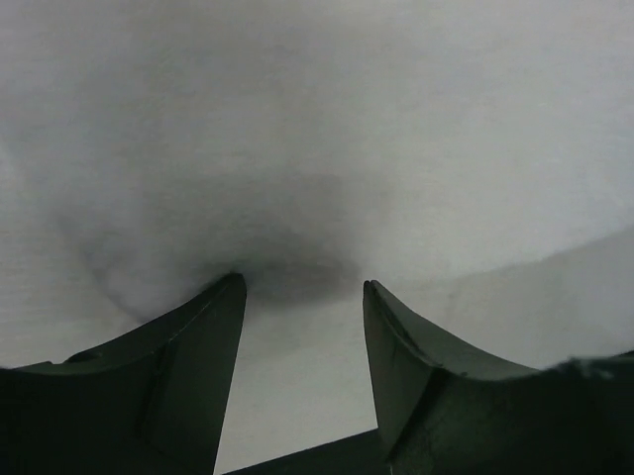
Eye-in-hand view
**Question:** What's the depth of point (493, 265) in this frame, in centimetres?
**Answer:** 23.0 centimetres.

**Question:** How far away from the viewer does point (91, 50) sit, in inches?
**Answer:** 4.1 inches.

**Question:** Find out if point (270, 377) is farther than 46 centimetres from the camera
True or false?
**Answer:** False.

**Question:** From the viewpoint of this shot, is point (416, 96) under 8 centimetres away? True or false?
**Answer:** False.

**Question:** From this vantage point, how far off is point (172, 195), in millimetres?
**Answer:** 131 millimetres.

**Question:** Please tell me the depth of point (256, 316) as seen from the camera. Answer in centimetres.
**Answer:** 17.2 centimetres.

